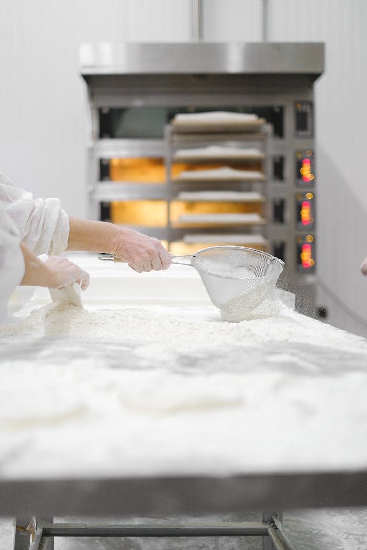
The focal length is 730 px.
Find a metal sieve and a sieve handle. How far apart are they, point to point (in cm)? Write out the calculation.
Metal sieve: at (232, 277), depth ≈ 184.6 cm
Sieve handle: at (119, 259), depth ≈ 202.9 cm
Difference in the image plane ≈ 30.7 cm
Depth difference = 202.9 - 184.6 = 18.3 cm
Total distance = √(difference in the image plane² + depth difference²) = √(30.7² + 18.3²) = 35.7 cm
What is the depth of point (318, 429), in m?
1.27
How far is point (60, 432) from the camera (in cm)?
126.7
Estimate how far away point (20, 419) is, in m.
1.28
